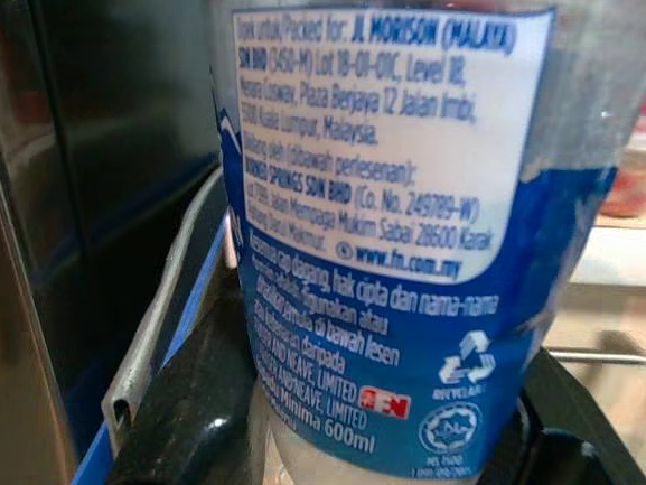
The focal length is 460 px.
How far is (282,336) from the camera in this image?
0.062 meters

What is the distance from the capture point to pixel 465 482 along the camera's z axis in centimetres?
6.5

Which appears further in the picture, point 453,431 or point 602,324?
point 602,324

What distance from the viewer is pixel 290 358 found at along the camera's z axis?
0.062m

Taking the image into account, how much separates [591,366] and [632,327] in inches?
1.57

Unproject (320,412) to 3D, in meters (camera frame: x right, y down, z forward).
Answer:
(0.000, 0.023, 0.062)

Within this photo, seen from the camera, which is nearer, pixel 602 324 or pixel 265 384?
pixel 265 384

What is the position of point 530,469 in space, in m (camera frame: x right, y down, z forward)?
(0.029, 0.032, 0.065)

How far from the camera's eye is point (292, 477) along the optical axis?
71 mm

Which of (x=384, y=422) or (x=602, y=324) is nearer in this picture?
(x=384, y=422)

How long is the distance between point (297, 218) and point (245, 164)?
0.036 ft

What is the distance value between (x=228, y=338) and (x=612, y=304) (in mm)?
320

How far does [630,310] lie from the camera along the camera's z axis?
1.025 feet

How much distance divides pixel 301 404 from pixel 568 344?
1.066 ft

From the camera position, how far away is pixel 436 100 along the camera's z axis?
0.051 metres

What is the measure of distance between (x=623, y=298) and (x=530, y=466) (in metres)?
0.298

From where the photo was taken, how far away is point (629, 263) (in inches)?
11.61

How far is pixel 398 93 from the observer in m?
0.052

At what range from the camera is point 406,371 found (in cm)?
5.7

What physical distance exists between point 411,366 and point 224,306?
3.5 centimetres

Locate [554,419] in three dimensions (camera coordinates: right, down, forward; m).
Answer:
(0.032, 0.025, 0.063)
